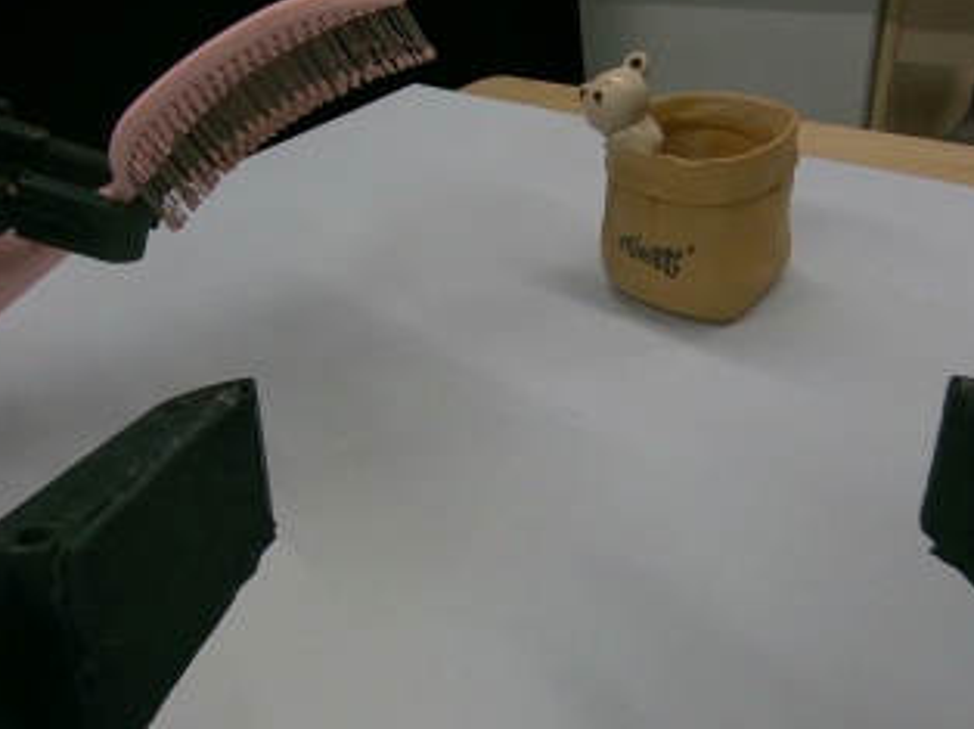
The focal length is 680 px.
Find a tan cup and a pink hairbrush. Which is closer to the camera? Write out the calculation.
Tan cup: at (696, 218), depth ~ 26.5 cm
Pink hairbrush: at (333, 38), depth ~ 21.7 cm
Compare the depths: 21.7 < 26.5
Closer to the camera: pink hairbrush
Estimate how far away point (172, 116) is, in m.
0.220
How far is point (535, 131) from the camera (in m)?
0.513
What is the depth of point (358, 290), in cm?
37.0
